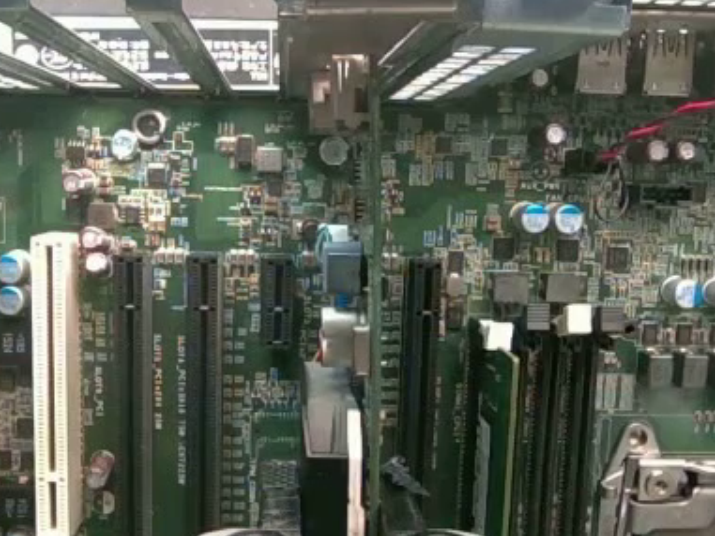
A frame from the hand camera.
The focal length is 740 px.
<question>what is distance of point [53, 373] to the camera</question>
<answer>~19.7 cm</answer>
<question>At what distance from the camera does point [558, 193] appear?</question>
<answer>~21.5 cm</answer>
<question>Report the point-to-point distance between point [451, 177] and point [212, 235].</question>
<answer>~7.0 cm</answer>
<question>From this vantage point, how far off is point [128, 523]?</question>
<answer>~21.3 cm</answer>
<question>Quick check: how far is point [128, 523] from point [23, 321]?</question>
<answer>~6.7 cm</answer>
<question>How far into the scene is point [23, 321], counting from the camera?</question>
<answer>~20.2 cm</answer>
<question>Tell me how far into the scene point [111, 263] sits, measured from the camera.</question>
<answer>~20.0 cm</answer>
